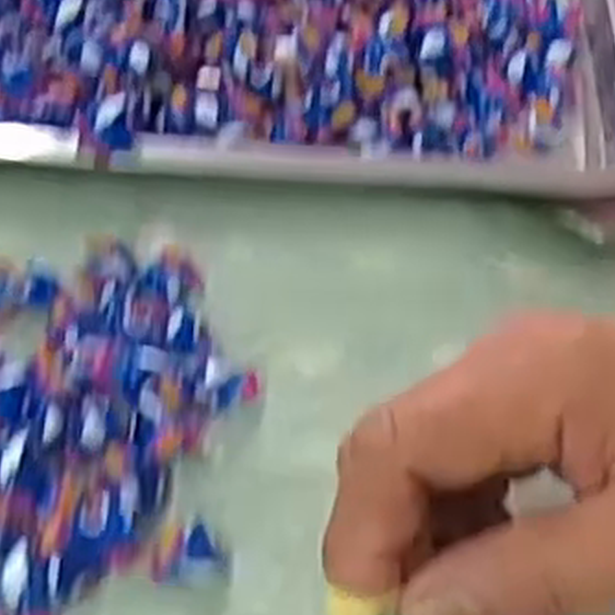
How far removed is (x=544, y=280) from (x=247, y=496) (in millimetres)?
133

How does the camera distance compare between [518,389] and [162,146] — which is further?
[162,146]

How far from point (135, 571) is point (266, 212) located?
14.3 centimetres

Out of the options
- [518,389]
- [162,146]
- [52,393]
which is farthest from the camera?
[162,146]

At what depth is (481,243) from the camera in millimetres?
425

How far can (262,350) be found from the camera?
1.310ft

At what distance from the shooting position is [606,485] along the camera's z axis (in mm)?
282

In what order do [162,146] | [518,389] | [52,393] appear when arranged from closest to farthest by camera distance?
[518,389], [52,393], [162,146]

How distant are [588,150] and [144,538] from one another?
230mm

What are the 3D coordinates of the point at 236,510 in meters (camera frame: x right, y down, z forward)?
(-0.021, 0.061, 0.363)

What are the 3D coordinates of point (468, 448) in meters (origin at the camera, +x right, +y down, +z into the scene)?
(0.037, 0.032, 0.273)

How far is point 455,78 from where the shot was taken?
47.0 centimetres

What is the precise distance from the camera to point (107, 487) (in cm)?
34.5

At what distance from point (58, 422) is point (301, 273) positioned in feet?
0.336

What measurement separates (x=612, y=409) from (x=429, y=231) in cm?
16.4

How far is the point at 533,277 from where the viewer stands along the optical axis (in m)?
0.418

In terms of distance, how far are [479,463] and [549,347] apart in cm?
3.2

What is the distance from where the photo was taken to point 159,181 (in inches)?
17.10

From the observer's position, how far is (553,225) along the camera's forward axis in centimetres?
42.5

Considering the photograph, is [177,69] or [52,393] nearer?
[52,393]

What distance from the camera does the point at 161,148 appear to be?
0.426m

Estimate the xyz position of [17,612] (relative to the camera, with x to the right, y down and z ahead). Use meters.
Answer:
(-0.080, 0.083, 0.336)

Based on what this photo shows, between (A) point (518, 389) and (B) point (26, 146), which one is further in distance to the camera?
(B) point (26, 146)
